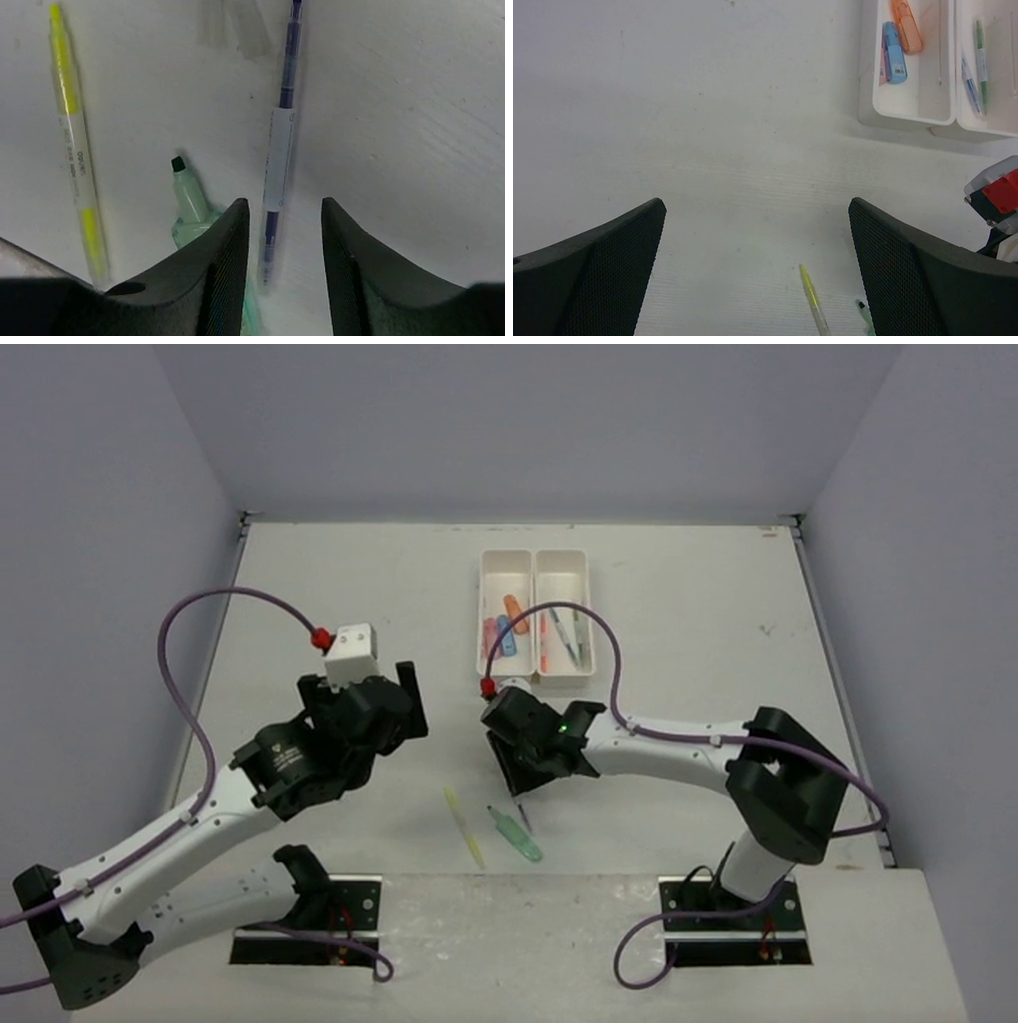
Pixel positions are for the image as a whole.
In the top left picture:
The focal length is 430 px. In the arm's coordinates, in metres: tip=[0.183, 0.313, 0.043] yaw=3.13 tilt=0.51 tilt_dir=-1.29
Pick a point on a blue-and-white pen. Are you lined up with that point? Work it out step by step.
Blue-and-white pen: at (279, 142)
Where the gripper would land: (299, 159)
Gap right in the picture ≈ -0.008 m
Gap up in the picture ≈ 0.009 m
Picture right, in the arm's axes = (cos(yaw), sin(yaw)) = (cos(3.13), sin(3.13)) = (-1.000, 0.012)
Picture up, in the arm's axes = (-sin(yaw), cos(yaw)) = (-0.012, -1.000)
Move = gap right × picture right + gap up × picture up = -0.008 × (-1.000, 0.012) + 0.009 × (-0.012, -1.000) = (0.008, -0.009) m
Target = tip + move = (0.183, 0.313) + (0.008, -0.009) = (0.191, 0.304) m
Distance to move = √(0.008² + (-0.009)²) = 0.012 m
Lined up (within 0.02 m)? 0.012 < 0.02, so yes
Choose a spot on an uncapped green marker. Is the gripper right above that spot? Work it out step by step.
Uncapped green marker: at (191, 197)
Where the gripper would land: (299, 159)
Gap right in the picture ≈ -0.048 m
Gap up in the picture ≈ -0.019 m
Picture right, in the arm's axes = (cos(yaw), sin(yaw)) = (cos(3.13), sin(3.13)) = (-1.000, 0.012)
Picture up, in the arm's axes = (-sin(yaw), cos(yaw)) = (-0.012, -1.000)
Move = gap right × picture right + gap up × picture up = -0.048 × (-1.000, 0.012) + (-0.019) × (-0.012, -1.000) = (0.048, 0.018) m
Target = tip + move = (0.183, 0.313) + (0.048, 0.018) = (0.231, 0.331) m
Distance to move = √(0.048² + 0.018²) = 0.051 m
Lined up (within 0.02 m)? 0.051 ≥ 0.02, so no
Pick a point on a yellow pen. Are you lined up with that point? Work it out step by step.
Yellow pen: at (75, 142)
Where the gripper would land: (299, 159)
Gap right in the picture ≈ -0.101 m
Gap up in the picture ≈ 0.004 m
Picture right, in the arm's axes = (cos(yaw), sin(yaw)) = (cos(3.13), sin(3.13)) = (-1.000, 0.012)
Picture up, in the arm's axes = (-sin(yaw), cos(yaw)) = (-0.012, -1.000)
Move = gap right × picture right + gap up × picture up = -0.101 × (-1.000, 0.012) + 0.004 × (-0.012, -1.000) = (0.101, -0.005) m
Target = tip + move = (0.183, 0.313) + (0.101, -0.005) = (0.284, 0.308) m
Distance to move = √(0.101² + (-0.005)²) = 0.101 m
Lined up (within 0.02 m)? 0.101 ≥ 0.02, so no
